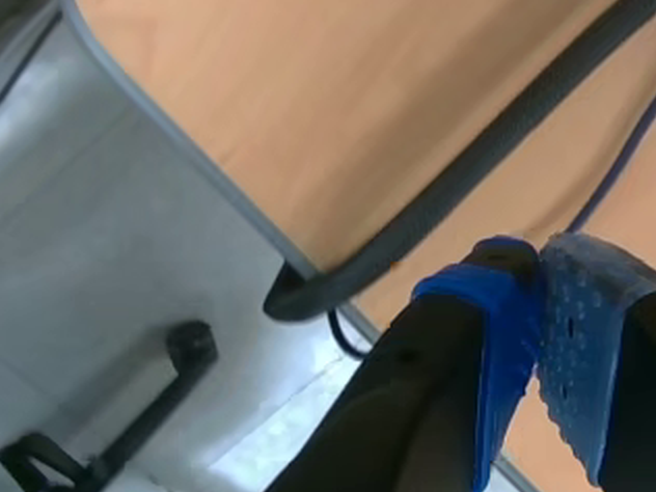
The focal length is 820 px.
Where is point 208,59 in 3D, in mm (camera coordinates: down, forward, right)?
(-73, 332, -46)

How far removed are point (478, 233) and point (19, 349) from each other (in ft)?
3.173

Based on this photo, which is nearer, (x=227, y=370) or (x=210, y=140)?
(x=210, y=140)

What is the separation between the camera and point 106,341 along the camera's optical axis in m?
1.184

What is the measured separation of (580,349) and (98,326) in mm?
1121

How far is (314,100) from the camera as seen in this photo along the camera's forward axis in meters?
0.337

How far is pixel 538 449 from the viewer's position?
0.394 metres

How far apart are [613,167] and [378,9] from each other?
4.79 inches

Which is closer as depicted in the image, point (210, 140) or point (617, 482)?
point (617, 482)

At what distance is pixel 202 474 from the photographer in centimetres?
126.9

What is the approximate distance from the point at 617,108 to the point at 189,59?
0.584 ft

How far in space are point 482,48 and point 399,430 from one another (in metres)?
0.276

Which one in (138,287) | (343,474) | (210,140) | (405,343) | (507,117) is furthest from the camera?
(138,287)

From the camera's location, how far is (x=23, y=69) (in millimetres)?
1044

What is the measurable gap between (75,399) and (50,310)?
14.1 cm

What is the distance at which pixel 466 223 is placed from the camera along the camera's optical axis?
1.166 ft

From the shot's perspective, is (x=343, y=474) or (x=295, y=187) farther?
(x=295, y=187)

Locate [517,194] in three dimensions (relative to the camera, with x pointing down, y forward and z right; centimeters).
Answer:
(-2.3, 35.2, 8.4)

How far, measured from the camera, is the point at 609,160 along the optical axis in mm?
347

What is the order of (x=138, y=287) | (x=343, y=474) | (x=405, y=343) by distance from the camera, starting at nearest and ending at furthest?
(x=343, y=474)
(x=405, y=343)
(x=138, y=287)

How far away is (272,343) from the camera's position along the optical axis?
118.9 cm

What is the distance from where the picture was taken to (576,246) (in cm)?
11.9

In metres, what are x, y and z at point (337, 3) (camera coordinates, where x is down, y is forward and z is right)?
(-0.095, 0.323, 0.004)
